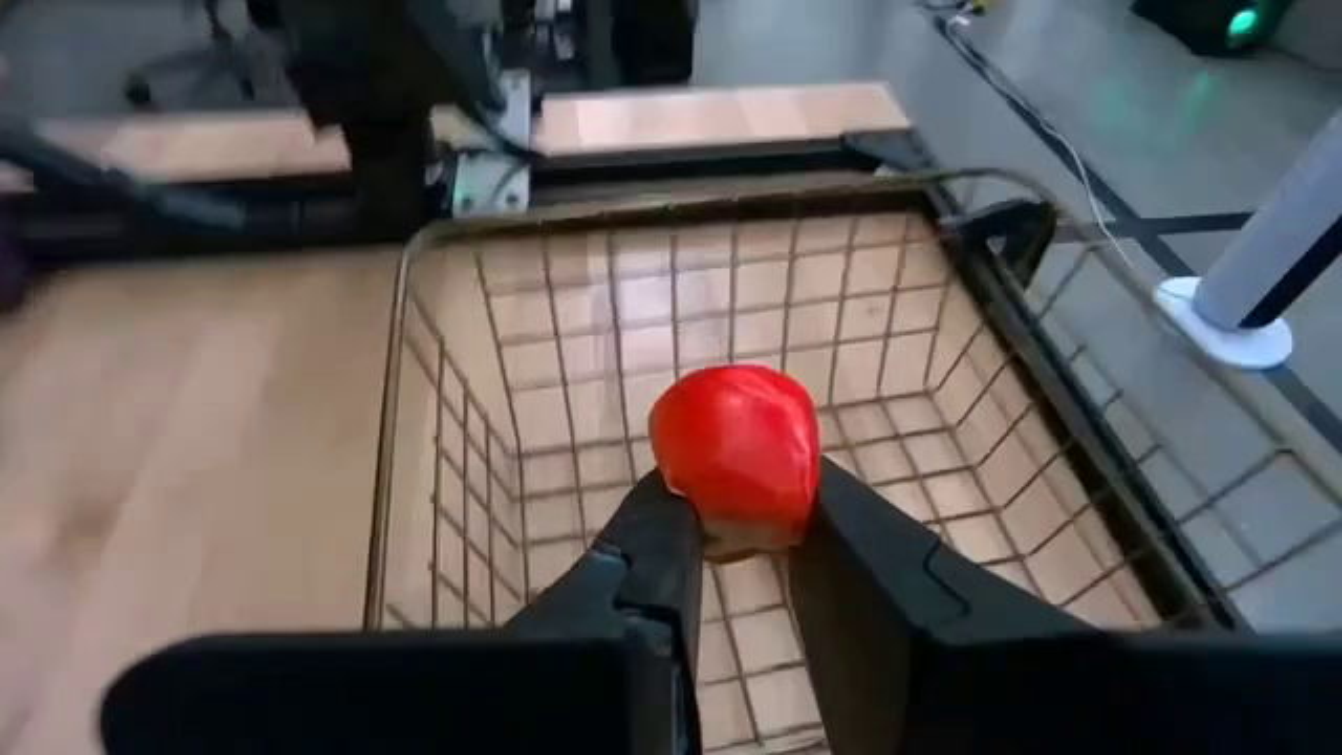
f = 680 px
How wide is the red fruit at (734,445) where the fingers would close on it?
0.9 inches
